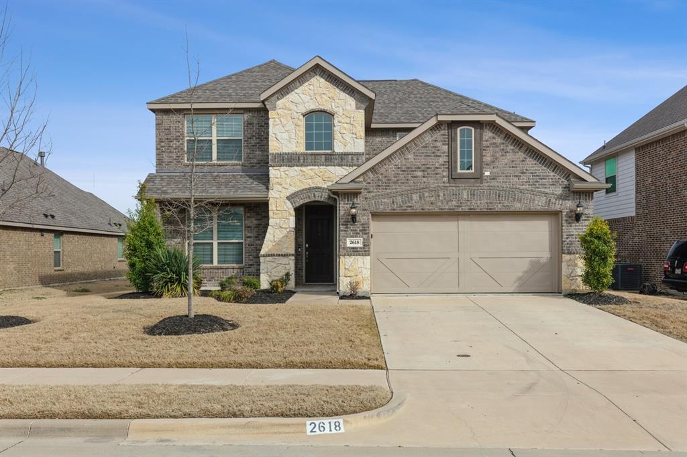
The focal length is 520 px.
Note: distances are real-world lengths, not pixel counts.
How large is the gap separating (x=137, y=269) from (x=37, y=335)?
594 cm

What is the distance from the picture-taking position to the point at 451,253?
49.3 feet

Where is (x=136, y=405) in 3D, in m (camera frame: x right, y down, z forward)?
(-2.40, 2.05, 6.06)

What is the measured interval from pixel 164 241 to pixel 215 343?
319 inches

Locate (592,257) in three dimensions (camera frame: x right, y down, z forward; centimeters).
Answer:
(664, 78, 1391)

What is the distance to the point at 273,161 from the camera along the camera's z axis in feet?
54.5

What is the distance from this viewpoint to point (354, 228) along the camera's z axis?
14773 mm

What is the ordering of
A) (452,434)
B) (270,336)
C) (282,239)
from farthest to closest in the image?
(282,239)
(270,336)
(452,434)

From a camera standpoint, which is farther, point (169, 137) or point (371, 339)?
point (169, 137)

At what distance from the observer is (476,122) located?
14758mm

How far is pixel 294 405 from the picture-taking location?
598 cm

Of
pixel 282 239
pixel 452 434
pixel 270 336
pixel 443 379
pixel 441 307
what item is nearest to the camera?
pixel 452 434

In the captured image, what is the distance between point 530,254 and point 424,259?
3.06 metres

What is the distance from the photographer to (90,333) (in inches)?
397

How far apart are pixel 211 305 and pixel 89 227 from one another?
15741 millimetres

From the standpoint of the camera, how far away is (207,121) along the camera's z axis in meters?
17.9

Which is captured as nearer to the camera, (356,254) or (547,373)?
(547,373)

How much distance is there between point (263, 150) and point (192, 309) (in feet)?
27.5

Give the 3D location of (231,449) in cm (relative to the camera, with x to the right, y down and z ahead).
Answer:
(-112, 221, 522)

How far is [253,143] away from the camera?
17844mm

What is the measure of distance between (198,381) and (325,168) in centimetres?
1025

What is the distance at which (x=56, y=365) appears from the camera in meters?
8.25
